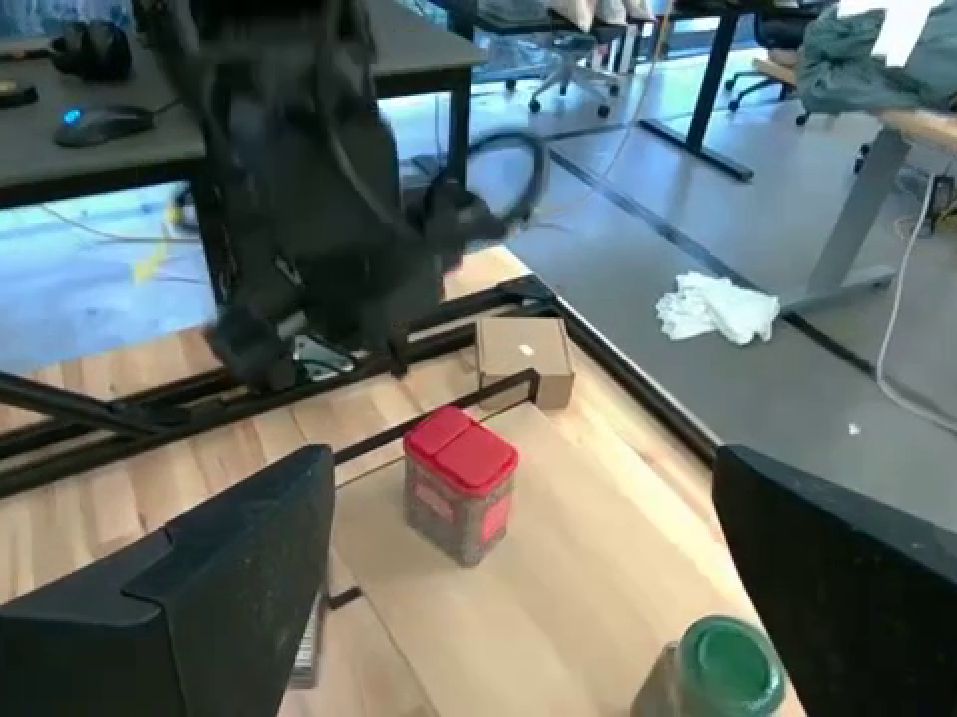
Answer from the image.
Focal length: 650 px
### How much distance separates the camera from the red container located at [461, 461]?
Roughly 0.389 m.

### My fingers need to get to the green-lidded jar. Left or right, up or down, forward or back, by how much each?
Right: 0.097 m, down: 0.166 m and forward: 0.113 m.

### Left or right: which way must the jaws travel to line up with the red container?
Left.

